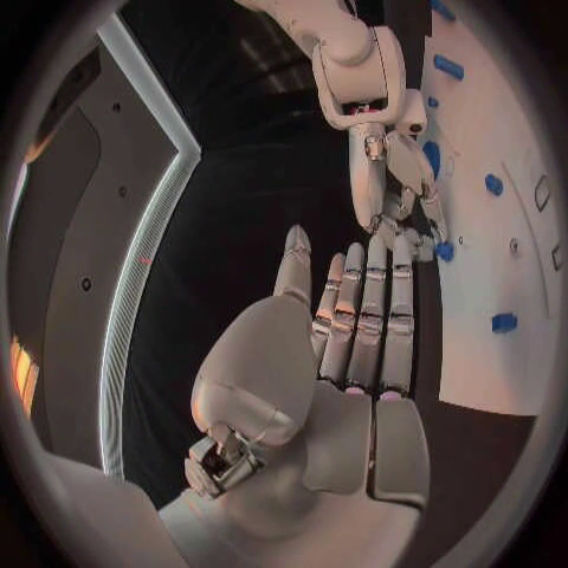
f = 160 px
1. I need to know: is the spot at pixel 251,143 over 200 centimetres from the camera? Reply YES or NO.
NO.
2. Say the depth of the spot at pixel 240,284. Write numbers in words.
Seventy-eight centimetres.
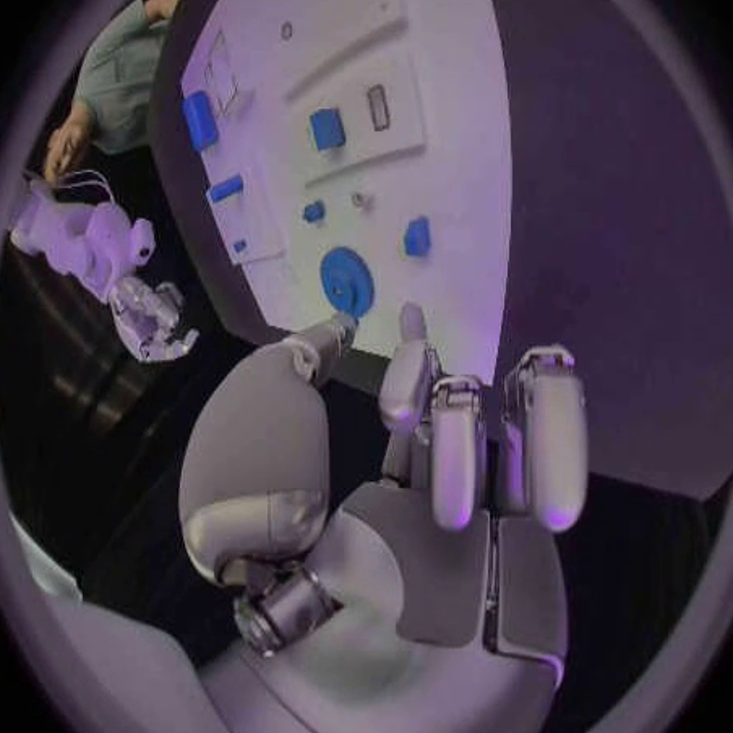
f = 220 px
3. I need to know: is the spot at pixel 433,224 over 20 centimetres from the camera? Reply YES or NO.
NO.
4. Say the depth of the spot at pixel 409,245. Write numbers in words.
Fourteen centimetres.
